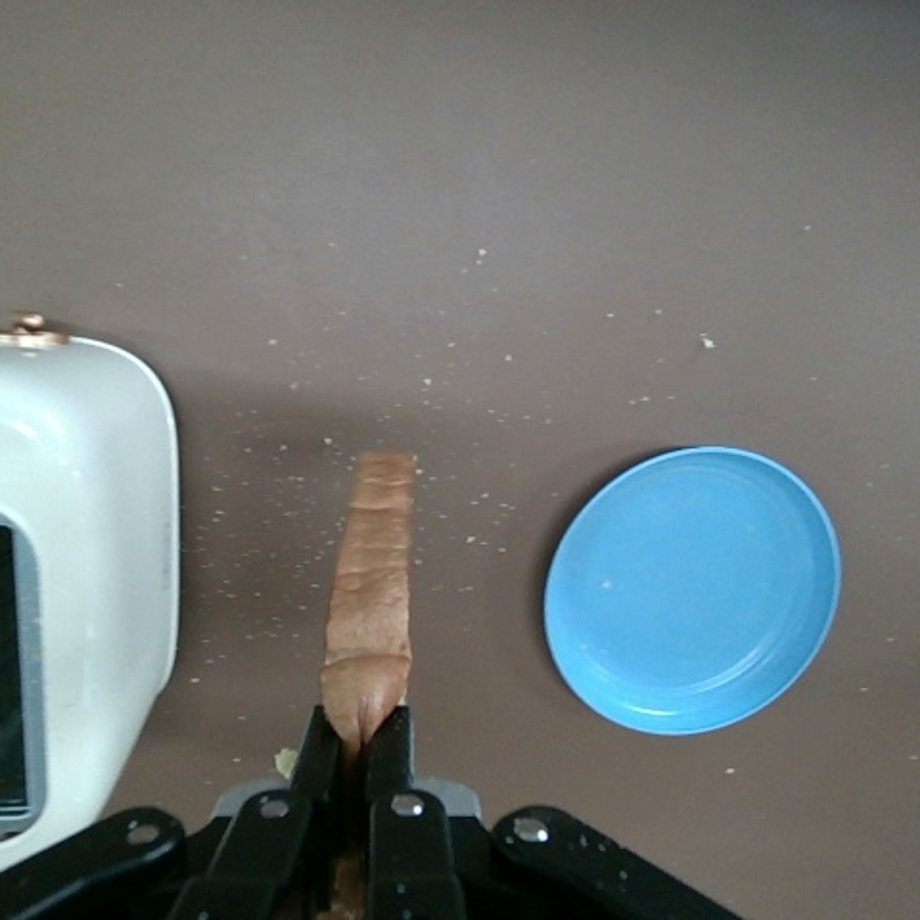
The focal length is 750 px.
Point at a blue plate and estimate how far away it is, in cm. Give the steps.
Position in the image: (694, 579)
Endpoints: (571, 687), (812, 494)
Size in pixels = √((812 - 571)² + (687 - 494)²) = 309 px
True size ≈ 19.7 cm
Distance from the camera = focal length × true size / size in pixels = 750 × 19.7 / 309 = 47.8 cm
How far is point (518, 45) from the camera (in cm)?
41.5
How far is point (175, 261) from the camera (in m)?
0.42
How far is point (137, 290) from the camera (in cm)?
42.1
